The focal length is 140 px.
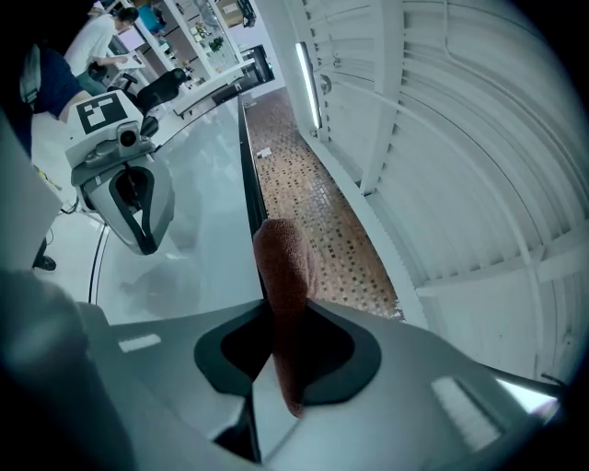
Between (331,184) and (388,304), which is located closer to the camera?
(388,304)

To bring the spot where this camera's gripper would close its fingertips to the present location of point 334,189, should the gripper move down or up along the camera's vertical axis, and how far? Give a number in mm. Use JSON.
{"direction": "up", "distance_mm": 682}

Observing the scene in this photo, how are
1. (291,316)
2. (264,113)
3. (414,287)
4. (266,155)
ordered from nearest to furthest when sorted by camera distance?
(291,316), (414,287), (266,155), (264,113)

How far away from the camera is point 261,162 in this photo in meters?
2.65

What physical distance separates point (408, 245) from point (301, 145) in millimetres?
2513

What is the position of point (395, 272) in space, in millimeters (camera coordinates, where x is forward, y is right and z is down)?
(1310, 1177, 439)

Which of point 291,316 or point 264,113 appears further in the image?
point 264,113

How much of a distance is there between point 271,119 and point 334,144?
2.50 m

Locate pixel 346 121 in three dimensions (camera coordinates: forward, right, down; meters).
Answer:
(1.582, 0.804, -1.572)

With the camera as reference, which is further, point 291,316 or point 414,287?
point 414,287

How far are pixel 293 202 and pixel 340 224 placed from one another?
0.76 metres

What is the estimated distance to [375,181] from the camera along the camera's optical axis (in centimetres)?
158.9

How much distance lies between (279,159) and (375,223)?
2.06 meters

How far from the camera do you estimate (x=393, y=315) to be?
115.7 centimetres

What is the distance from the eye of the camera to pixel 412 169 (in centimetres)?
96.3

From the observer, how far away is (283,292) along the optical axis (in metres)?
0.09

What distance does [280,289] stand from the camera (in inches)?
3.66

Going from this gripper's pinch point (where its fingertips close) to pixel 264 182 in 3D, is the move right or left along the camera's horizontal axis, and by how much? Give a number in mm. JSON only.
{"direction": "left", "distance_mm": 432}

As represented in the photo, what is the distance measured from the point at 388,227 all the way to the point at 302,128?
2.61m

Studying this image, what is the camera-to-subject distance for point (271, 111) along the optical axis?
12.240 feet

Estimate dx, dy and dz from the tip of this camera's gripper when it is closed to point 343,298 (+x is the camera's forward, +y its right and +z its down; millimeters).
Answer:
(1274, 596, 654)

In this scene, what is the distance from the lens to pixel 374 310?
4.069 feet

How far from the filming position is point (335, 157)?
2.21m

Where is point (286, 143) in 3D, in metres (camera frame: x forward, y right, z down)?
(2.702, -0.057, -1.943)

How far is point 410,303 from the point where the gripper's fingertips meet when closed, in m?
1.82

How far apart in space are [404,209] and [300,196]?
1.38 metres

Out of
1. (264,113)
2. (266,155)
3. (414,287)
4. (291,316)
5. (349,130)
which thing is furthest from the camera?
(264,113)
